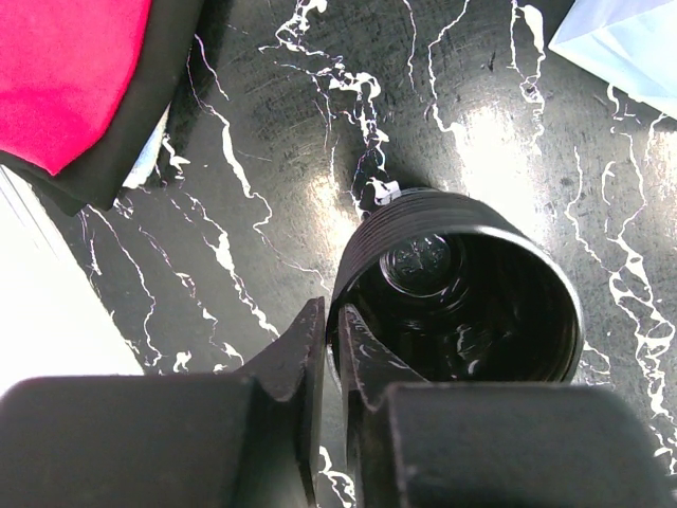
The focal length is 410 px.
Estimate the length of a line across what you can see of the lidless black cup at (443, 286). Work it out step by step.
Physical size ≈ 8.0 cm
Edge pixels: (335, 288), (571, 285)
Apparent size = sqrt((571 - 335)^2 + (288 - 285)^2) = 236 px
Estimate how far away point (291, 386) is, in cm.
7.2
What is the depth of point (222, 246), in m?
0.294
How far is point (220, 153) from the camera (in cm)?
27.3
